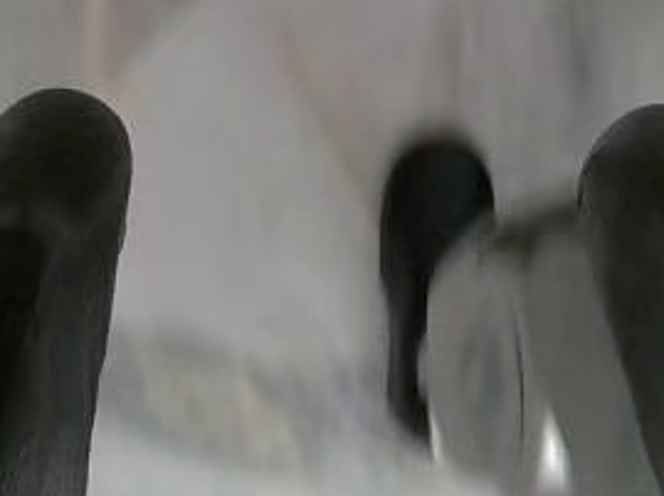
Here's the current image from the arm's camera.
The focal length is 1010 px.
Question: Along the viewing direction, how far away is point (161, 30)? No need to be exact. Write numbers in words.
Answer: Twenty-five inches

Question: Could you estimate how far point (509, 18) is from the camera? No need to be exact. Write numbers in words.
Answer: Twenty-five inches

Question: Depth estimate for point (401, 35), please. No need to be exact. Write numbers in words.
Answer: Twenty-five inches

